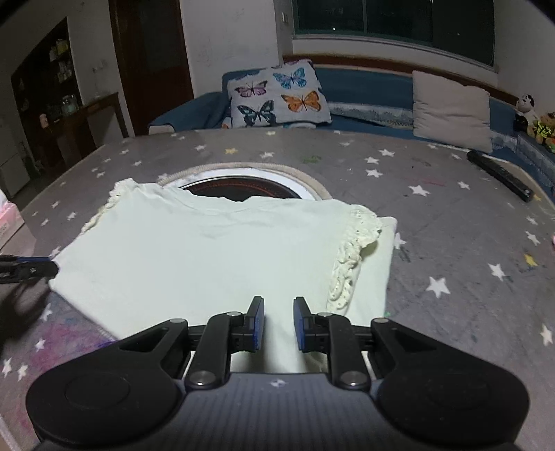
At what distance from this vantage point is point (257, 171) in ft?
1.237

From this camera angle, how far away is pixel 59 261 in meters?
0.232

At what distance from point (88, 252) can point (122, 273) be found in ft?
0.231

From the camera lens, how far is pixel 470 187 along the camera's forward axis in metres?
0.314

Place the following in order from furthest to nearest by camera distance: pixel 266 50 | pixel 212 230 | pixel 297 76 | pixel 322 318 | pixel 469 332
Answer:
pixel 266 50 > pixel 297 76 > pixel 212 230 > pixel 469 332 > pixel 322 318

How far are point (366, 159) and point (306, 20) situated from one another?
2.426 metres

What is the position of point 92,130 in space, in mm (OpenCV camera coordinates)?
(-2293, -1346, 2360)

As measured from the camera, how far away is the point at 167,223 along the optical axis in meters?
0.273

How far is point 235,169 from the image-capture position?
0.391m

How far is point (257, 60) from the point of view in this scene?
162.8cm

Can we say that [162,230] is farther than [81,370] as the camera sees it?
Yes

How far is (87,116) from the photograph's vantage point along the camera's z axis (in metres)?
1.747

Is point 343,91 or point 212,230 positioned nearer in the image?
point 212,230

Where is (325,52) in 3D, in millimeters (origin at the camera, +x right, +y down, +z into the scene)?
(434, -1689, 1850)

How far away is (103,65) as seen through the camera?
177.3 centimetres

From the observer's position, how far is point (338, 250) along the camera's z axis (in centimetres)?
20.9

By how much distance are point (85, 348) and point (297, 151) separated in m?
0.406

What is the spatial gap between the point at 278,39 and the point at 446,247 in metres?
2.001

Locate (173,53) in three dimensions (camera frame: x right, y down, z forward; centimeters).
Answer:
(-94.8, -169.3, 175.6)

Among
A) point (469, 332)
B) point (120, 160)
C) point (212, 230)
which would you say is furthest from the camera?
point (120, 160)

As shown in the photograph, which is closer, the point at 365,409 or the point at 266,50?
the point at 365,409

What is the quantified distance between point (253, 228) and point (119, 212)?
0.190 m

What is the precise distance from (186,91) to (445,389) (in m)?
2.497
